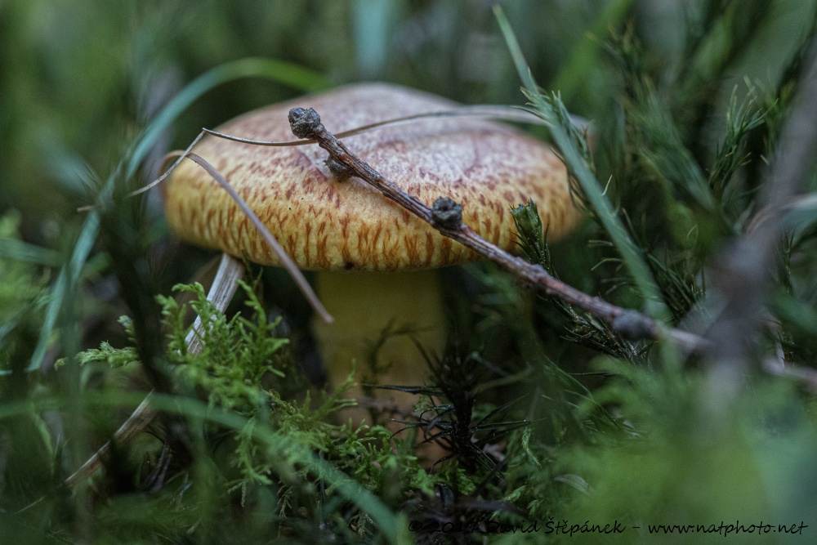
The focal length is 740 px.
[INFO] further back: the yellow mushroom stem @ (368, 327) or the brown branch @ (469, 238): The yellow mushroom stem
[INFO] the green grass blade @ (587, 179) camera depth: 11.6 centimetres
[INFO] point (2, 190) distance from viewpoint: 18.5 centimetres
